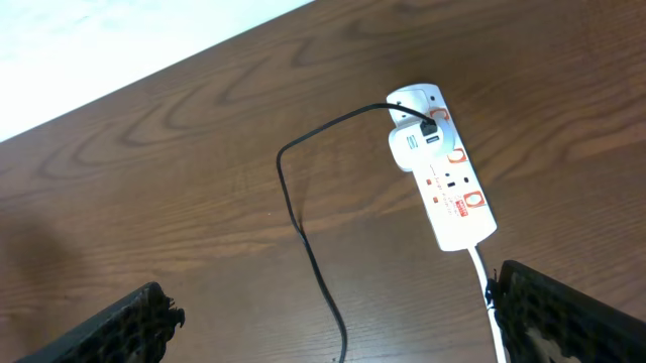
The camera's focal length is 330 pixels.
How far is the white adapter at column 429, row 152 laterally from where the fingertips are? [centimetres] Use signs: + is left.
-11.9
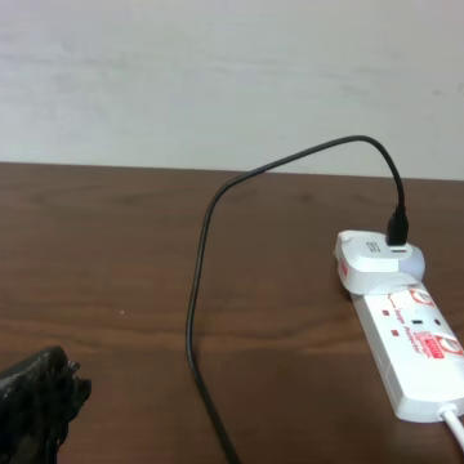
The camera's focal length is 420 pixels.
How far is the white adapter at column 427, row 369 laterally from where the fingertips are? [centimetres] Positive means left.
-10.5
